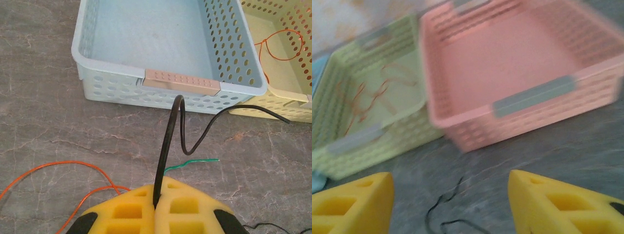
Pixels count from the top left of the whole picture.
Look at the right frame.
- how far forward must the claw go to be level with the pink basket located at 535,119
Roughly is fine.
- 14 cm or so.
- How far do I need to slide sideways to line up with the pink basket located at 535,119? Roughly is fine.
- Maybe 10 cm to the right.
